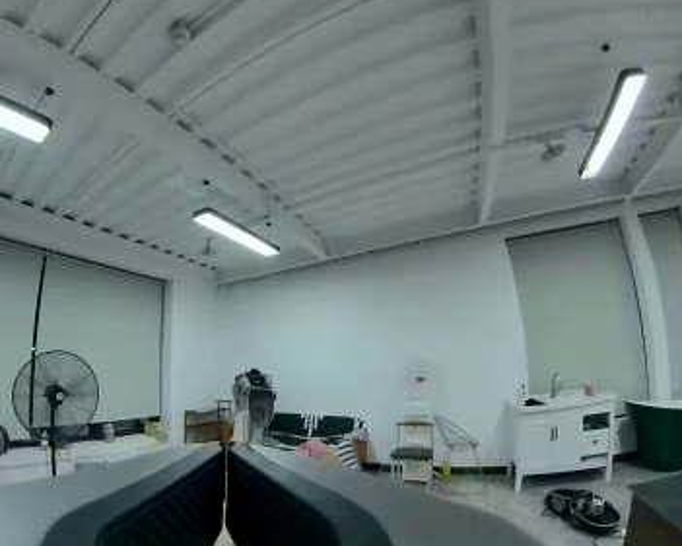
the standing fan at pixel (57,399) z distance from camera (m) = 1.5
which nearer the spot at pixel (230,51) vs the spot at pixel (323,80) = spot at pixel (230,51)
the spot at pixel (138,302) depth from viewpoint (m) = 3.3
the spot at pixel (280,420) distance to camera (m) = 3.8
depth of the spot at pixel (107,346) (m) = 2.7
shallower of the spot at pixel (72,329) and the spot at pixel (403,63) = spot at pixel (403,63)
